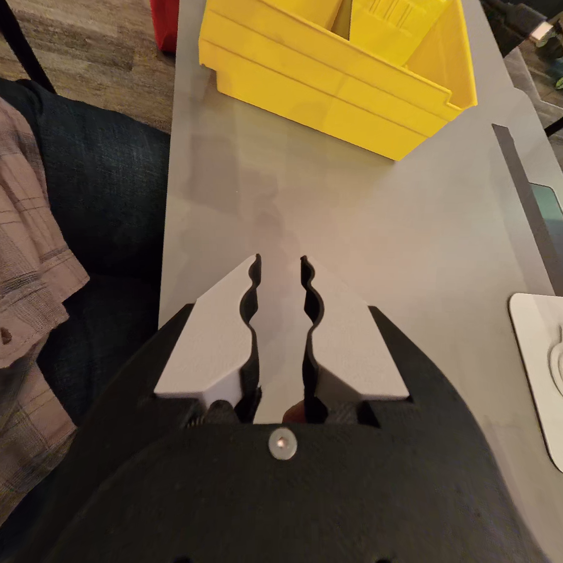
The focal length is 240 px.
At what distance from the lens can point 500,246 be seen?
37.2cm

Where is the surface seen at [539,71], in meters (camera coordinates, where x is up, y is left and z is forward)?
(2.154, -2.650, 2.425)

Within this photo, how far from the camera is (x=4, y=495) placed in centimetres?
15.9

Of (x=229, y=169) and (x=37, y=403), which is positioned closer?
(x=37, y=403)

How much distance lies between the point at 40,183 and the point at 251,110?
23.3 centimetres

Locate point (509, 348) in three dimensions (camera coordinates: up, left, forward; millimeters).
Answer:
(-90, -306, 317)

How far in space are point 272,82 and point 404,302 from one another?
0.296 metres

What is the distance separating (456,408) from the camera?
0.198 ft

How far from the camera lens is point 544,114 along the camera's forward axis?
7.197ft

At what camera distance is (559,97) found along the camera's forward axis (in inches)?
94.49

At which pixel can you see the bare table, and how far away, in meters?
[396, 243], 0.309 meters

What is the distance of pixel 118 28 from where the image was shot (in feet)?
3.603

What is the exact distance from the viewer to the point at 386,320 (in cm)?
8.8

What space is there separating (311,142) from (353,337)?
30.8cm

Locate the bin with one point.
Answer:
(320, 91)

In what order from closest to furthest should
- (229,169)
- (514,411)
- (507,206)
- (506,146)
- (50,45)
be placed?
1. (229,169)
2. (514,411)
3. (507,206)
4. (506,146)
5. (50,45)

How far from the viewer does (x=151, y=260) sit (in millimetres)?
283

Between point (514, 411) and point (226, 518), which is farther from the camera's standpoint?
point (514, 411)

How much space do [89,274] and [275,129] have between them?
27.2 centimetres
